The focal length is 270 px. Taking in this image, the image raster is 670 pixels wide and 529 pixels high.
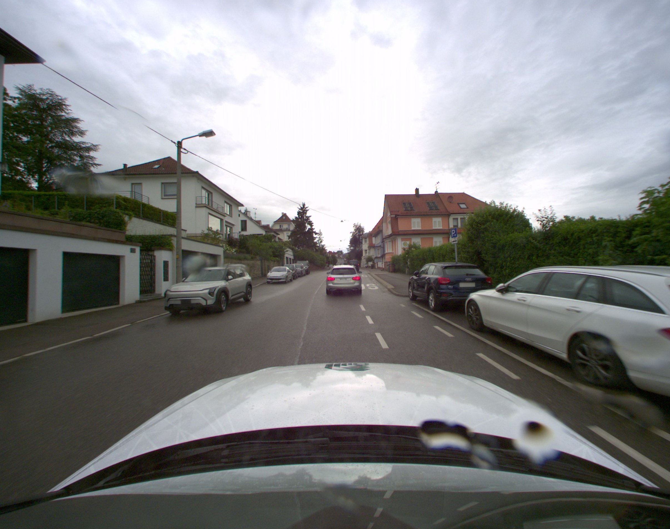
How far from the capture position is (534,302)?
4073 millimetres

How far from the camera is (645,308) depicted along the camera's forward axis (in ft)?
8.93

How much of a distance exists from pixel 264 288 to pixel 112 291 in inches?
330

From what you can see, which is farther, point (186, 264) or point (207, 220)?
point (207, 220)

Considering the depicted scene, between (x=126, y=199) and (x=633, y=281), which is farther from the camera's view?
(x=126, y=199)

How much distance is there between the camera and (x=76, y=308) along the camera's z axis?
31.2 feet

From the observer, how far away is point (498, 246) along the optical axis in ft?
35.9

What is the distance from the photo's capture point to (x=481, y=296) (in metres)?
5.65

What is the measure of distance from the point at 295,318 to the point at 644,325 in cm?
645

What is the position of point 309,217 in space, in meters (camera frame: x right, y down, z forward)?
(-5.60, -10.65, 61.58)

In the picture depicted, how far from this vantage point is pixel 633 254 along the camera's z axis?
609 centimetres

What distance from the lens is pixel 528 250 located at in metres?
9.42

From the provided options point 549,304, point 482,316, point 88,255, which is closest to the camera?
point 549,304

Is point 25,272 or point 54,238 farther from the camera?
point 54,238

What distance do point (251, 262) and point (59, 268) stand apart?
1859 cm

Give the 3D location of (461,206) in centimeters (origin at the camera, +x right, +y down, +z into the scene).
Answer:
(2063, -937, 4319)

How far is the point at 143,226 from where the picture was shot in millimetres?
16496

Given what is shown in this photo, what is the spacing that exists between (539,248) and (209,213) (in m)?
29.5

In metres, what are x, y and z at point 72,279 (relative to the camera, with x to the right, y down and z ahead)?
(-8.80, 0.51, 9.39)

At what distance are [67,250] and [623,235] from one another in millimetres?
15831

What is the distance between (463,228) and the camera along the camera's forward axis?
532 inches

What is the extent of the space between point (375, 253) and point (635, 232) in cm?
5439

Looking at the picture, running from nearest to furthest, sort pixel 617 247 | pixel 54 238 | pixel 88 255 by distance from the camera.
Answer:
pixel 617 247 → pixel 54 238 → pixel 88 255
